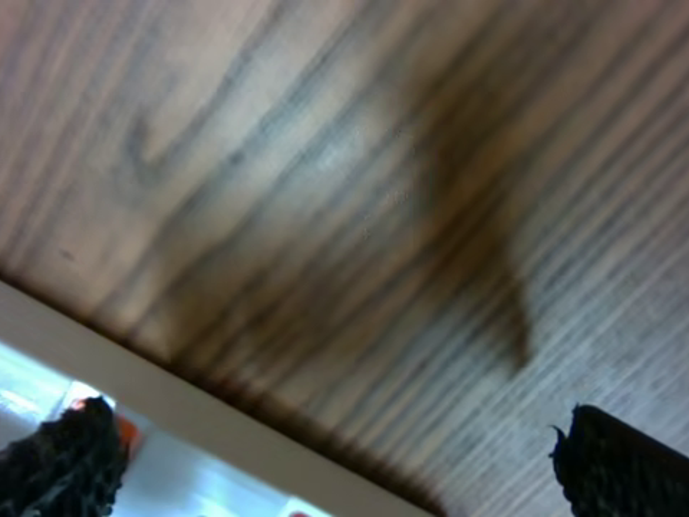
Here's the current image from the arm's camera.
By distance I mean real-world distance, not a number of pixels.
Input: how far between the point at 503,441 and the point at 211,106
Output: 4.1 inches
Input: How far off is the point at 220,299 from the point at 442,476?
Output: 2.9 inches
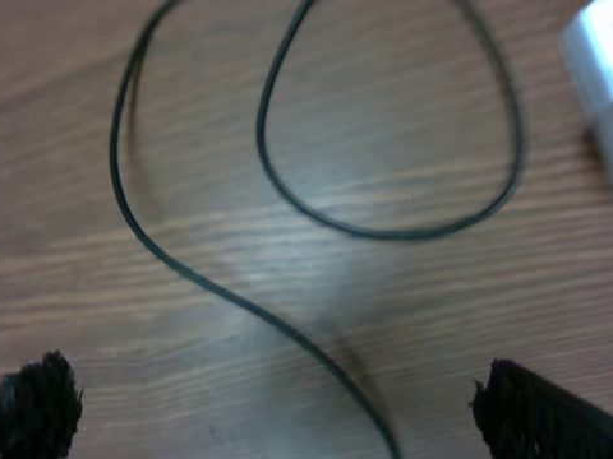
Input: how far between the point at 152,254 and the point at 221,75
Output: 4.6 inches
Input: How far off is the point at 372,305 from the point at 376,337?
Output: 0.7 inches
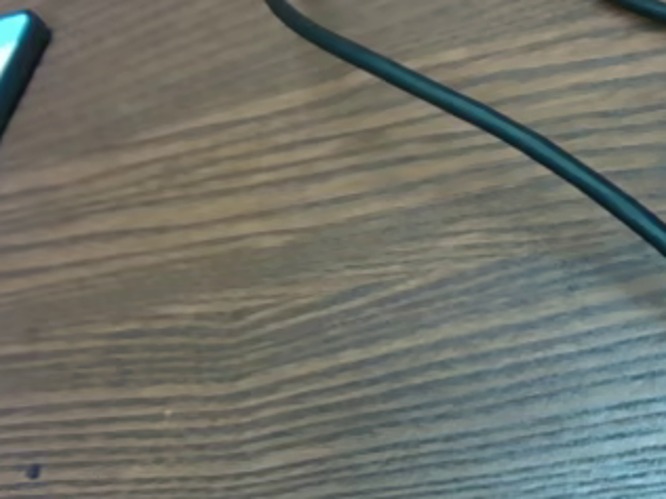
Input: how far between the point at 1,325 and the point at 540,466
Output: 6.6 inches
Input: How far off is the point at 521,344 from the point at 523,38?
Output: 3.5 inches
